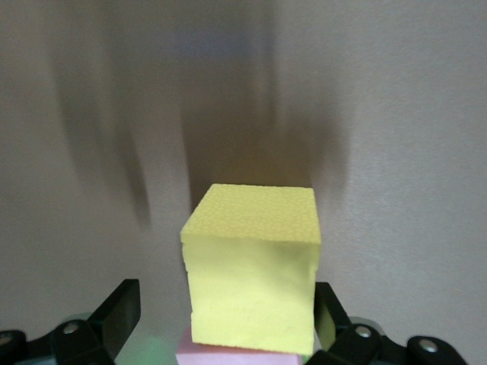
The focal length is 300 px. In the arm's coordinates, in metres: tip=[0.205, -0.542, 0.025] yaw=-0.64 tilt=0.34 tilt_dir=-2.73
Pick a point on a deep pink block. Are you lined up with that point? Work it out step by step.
Deep pink block: pixel (192, 353)
Where the gripper would land: (227, 297)
Error right in the picture ~ -0.010 m
Error up in the picture ~ -0.008 m
Picture right, in the arm's axes = (cos(yaw), sin(yaw)) = (cos(-0.64), sin(-0.64)) = (0.802, -0.597)
Picture up, in the arm's axes = (-sin(yaw), cos(yaw)) = (0.597, 0.802)
Move = error right * picture right + error up * picture up = -0.010 * (0.802, -0.597) + (-0.008) * (0.597, 0.802) = (-0.013, 0.000) m
Target = tip + move = (0.205, -0.542) + (-0.013, 0.000) = (0.192, -0.542) m
Distance to move = sqrt((-0.013)**2 + 0.000**2) = 0.013 m
Lined up (within 0.02 m)? 0.013 < 0.02, so yes
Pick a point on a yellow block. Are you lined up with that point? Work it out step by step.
Yellow block: pixel (251, 239)
Where the gripper would land: (227, 297)
Error right in the picture ~ 0.018 m
Error up in the picture ~ 0.055 m
Picture right, in the arm's axes = (cos(yaw), sin(yaw)) = (cos(-0.64), sin(-0.64)) = (0.802, -0.597)
Picture up, in the arm's axes = (-sin(yaw), cos(yaw)) = (0.597, 0.802)
Move = error right * picture right + error up * picture up = 0.018 * (0.802, -0.597) + 0.055 * (0.597, 0.802) = (0.047, 0.033) m
Target = tip + move = (0.205, -0.542) + (0.047, 0.033) = (0.252, -0.509) m
Distance to move = sqrt(0.047**2 + 0.033**2) = 0.057 m
Lined up (within 0.02 m)? 0.057 >= 0.02, so no
